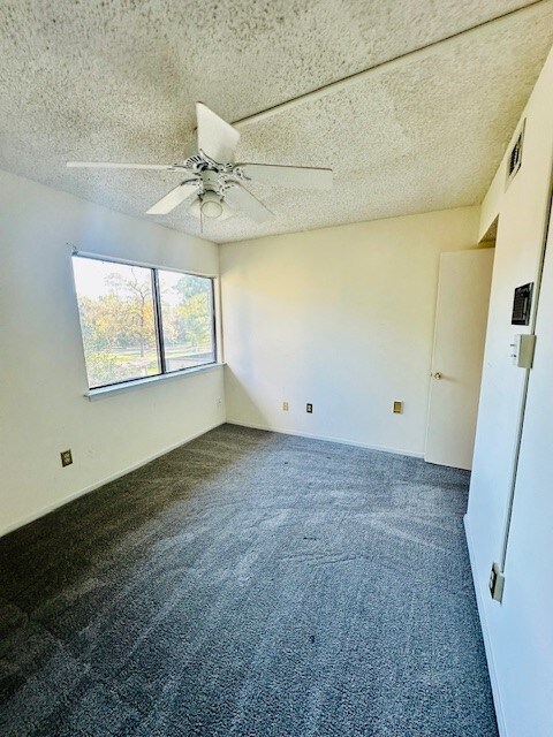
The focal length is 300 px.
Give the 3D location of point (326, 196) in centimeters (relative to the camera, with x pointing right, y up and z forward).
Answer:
(39, 134, 235)

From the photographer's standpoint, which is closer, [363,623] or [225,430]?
[363,623]

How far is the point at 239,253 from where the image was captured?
12.2ft

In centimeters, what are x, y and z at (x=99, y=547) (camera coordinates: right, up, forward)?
(-112, -114, 192)

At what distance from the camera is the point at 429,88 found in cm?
126

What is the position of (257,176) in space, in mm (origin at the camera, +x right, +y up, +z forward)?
(-90, 904, 1423)

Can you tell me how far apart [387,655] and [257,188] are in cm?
272

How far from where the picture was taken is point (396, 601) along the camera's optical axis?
1.53 metres

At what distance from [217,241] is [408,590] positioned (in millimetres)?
3753

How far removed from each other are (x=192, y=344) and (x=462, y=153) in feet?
9.89

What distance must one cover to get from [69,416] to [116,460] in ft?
2.07

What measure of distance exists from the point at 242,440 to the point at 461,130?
3.19 m

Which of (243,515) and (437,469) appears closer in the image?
(243,515)

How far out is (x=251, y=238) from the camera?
3.61 m

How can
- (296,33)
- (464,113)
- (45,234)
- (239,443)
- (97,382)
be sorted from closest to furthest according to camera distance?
(296,33)
(464,113)
(45,234)
(97,382)
(239,443)

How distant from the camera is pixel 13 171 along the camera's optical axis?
1927 mm

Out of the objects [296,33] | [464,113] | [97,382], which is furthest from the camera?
[97,382]

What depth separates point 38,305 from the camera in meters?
2.16

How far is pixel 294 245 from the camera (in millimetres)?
3383

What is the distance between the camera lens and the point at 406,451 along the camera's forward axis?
3123mm

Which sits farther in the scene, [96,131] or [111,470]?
[111,470]

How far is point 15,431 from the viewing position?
206cm

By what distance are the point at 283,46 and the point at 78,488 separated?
3.04m
